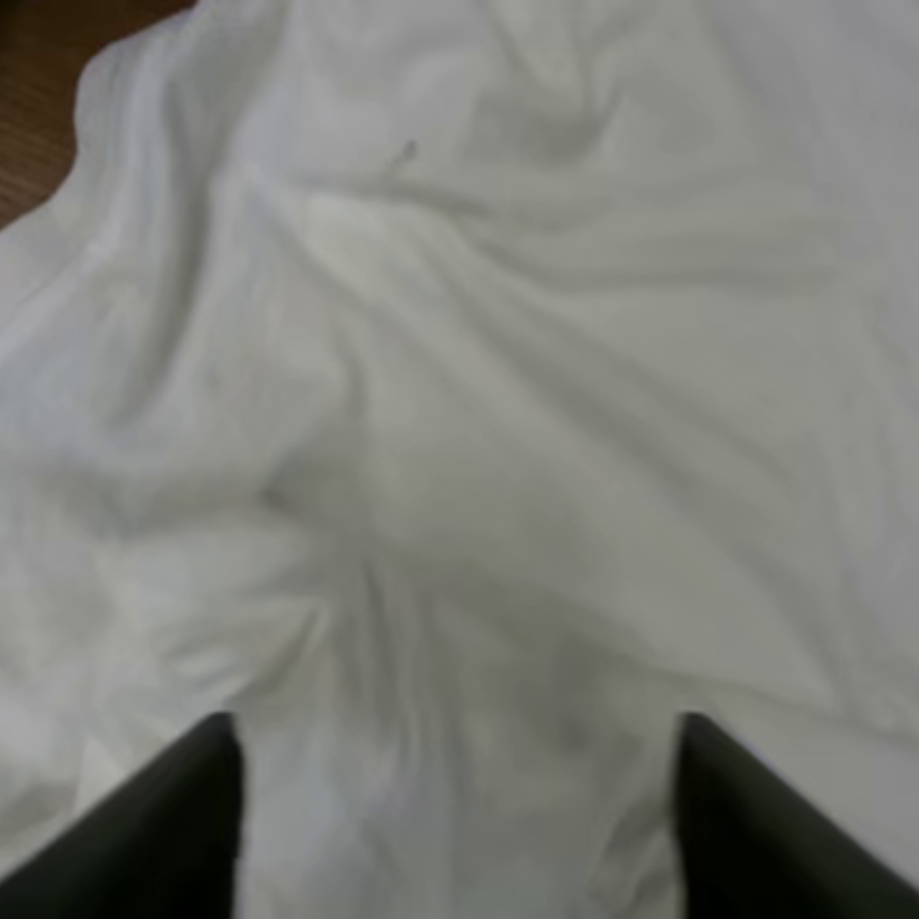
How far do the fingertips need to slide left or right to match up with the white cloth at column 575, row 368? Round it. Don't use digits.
Three centimetres to the right
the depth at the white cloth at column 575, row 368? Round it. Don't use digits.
Twenty-two centimetres
